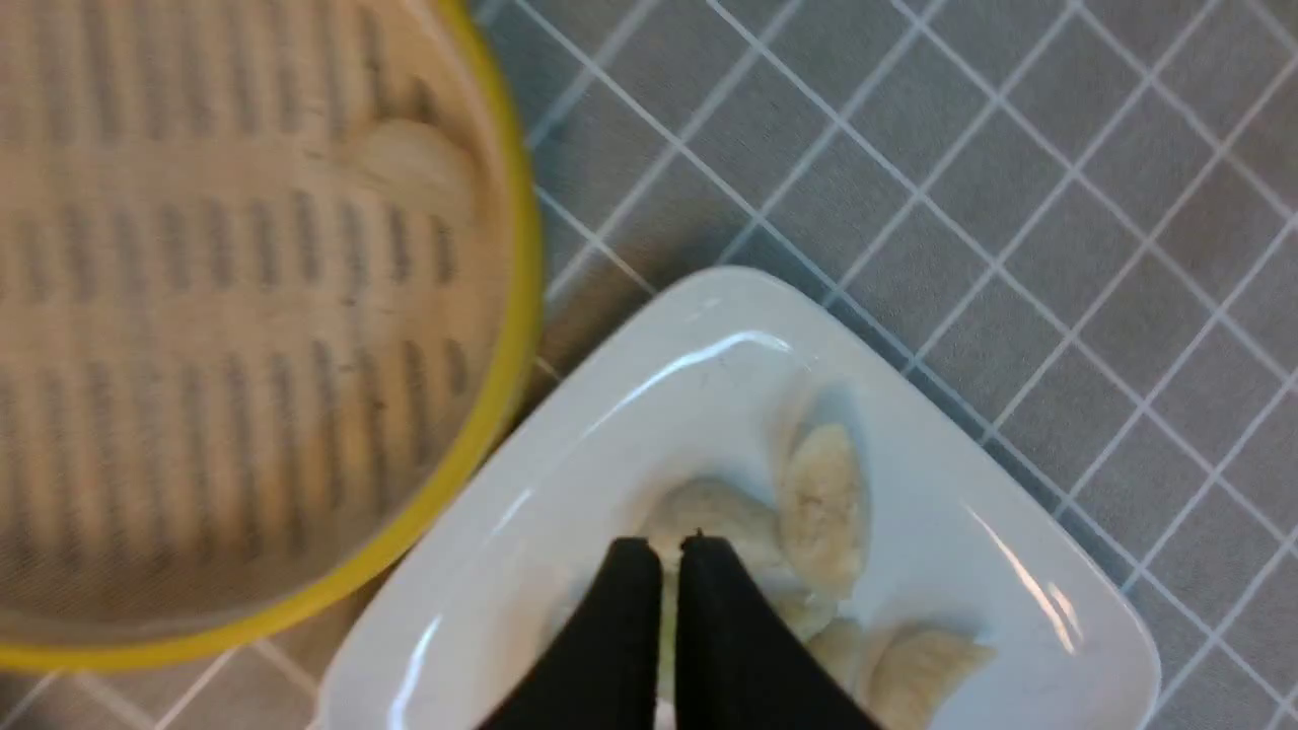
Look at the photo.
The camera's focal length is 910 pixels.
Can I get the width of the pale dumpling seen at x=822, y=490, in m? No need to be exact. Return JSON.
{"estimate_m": 0.03}
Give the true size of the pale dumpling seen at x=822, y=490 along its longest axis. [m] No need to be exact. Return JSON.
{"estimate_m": 0.06}
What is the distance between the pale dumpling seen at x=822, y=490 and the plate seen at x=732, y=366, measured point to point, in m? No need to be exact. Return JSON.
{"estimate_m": 0.05}
